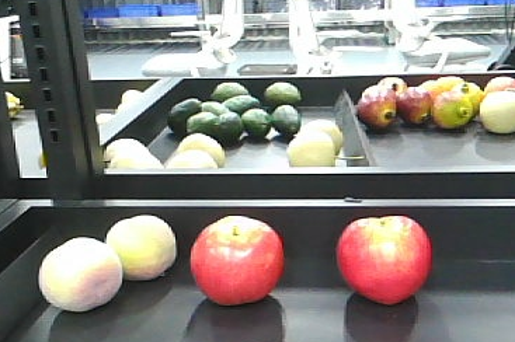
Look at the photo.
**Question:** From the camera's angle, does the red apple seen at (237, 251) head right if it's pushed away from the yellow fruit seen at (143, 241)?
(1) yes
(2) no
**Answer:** 1

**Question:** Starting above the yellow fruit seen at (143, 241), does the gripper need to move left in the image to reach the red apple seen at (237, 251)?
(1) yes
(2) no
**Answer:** 2

